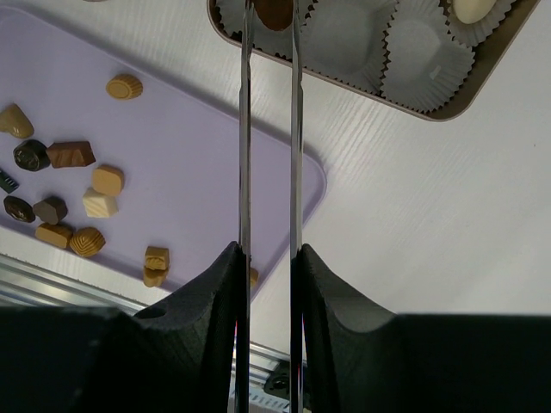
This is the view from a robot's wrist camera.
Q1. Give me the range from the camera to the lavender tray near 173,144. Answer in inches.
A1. 11.9

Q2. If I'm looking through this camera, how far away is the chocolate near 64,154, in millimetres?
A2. 295

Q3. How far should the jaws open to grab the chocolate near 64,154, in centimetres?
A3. 2.1

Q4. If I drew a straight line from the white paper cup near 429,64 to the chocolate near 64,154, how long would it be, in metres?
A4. 0.314

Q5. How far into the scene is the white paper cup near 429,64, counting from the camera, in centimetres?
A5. 25.9

